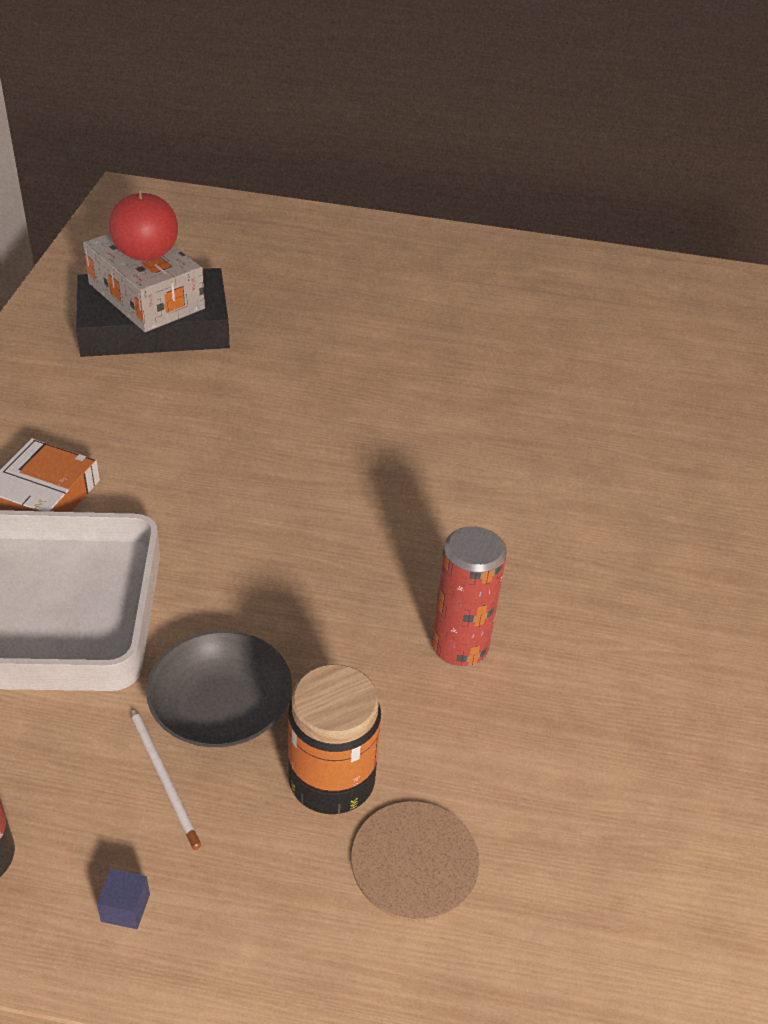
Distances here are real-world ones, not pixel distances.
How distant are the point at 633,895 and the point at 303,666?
13.40 inches

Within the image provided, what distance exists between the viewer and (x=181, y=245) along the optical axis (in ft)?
5.007

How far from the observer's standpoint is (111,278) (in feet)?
4.327

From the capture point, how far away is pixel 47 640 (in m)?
1.034

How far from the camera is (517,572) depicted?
113.1 cm

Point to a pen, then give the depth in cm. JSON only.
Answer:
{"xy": [166, 781], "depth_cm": 93.1}

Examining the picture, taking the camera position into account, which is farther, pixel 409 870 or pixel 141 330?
pixel 141 330

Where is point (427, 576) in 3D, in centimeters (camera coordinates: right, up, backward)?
(4.2, -6.3, -112.0)

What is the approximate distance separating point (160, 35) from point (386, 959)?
385.0cm

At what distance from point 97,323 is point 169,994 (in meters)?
0.773

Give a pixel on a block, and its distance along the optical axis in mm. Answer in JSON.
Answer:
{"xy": [123, 899], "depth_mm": 835}

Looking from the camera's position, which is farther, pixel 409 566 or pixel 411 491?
pixel 411 491

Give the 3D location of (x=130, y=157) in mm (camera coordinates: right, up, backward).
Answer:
(-748, 1046, -3390)

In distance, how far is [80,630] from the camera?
1.044 meters

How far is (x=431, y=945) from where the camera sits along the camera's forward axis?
2.796ft

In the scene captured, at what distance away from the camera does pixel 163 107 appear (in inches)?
143.14

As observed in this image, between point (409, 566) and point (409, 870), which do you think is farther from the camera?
point (409, 566)

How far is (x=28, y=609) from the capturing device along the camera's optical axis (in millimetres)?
1058

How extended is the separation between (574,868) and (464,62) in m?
3.621
